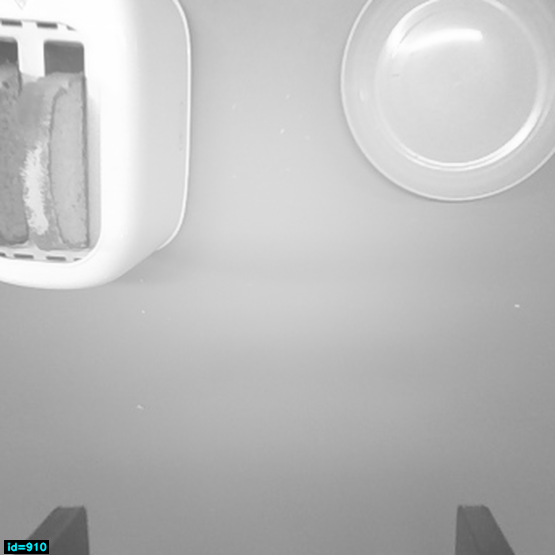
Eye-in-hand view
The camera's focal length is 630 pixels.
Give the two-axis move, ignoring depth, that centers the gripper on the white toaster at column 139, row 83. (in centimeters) 10.0 centimetres to the left / 16.8 centimetres up
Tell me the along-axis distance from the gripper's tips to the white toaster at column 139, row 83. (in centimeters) 24.6 centimetres
